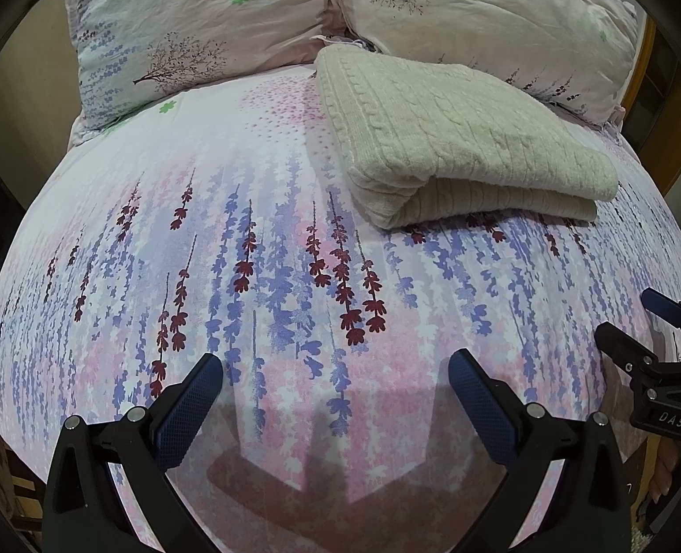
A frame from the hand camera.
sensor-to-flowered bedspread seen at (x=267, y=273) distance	132 mm.
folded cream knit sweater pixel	(x=452, y=136)
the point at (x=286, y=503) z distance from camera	80 mm.
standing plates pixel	Standing plates not visible.
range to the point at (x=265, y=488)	83 mm.
